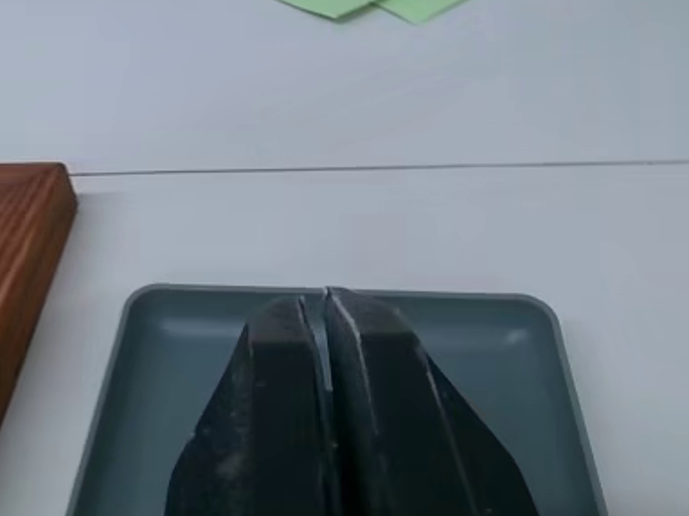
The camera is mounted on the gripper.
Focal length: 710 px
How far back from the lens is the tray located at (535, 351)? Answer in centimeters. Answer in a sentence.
The tray located at (535, 351) sits 15.3 centimeters from the camera.
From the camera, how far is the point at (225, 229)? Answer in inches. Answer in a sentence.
The depth of the point at (225, 229) is 7.2 inches.
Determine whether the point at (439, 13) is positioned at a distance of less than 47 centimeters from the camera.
yes
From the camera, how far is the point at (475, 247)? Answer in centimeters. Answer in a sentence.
Looking through the camera, the point at (475, 247) is about 18.4 centimeters away.
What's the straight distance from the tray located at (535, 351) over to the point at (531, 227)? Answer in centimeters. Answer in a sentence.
The distance from the tray located at (535, 351) to the point at (531, 227) is 4.7 centimeters.
